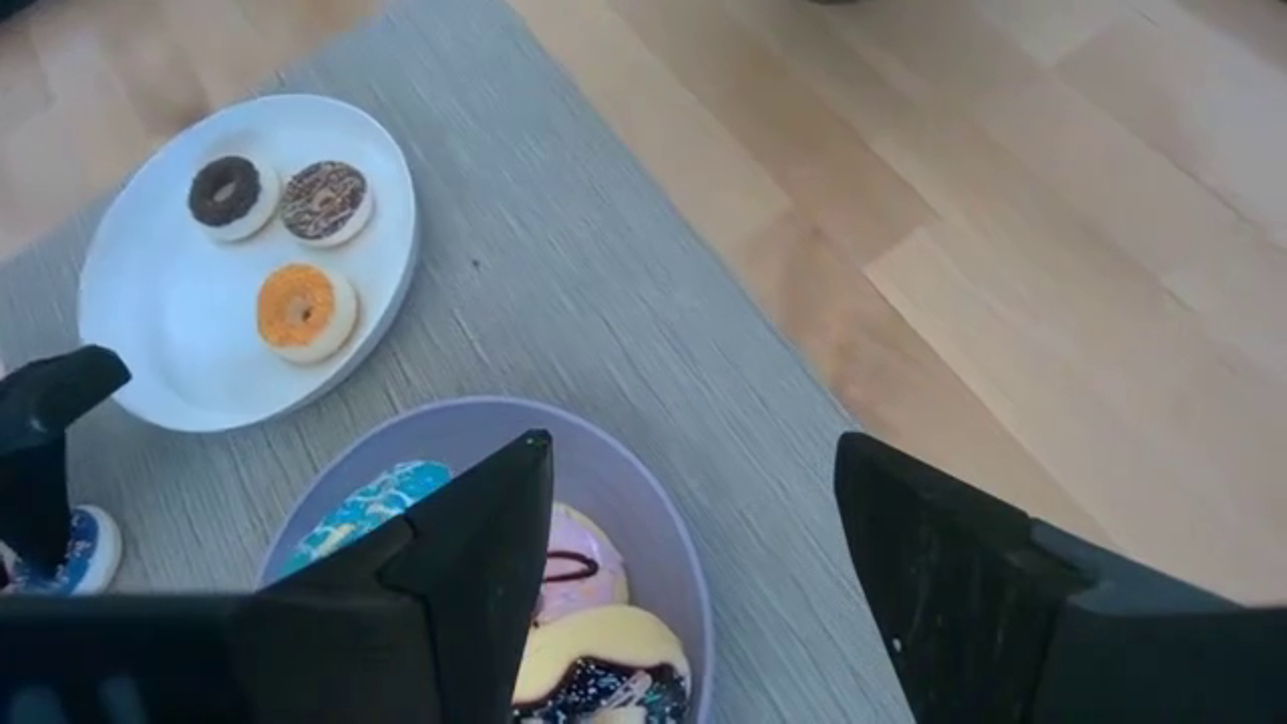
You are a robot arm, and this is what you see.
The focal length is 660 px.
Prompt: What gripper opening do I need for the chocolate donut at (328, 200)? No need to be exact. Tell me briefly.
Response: roughly 2 inches

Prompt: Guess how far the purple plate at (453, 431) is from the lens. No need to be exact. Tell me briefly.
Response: The camera is 12 inches from the purple plate at (453, 431).

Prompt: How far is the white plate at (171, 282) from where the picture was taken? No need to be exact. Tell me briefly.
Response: Roughly 15 inches.

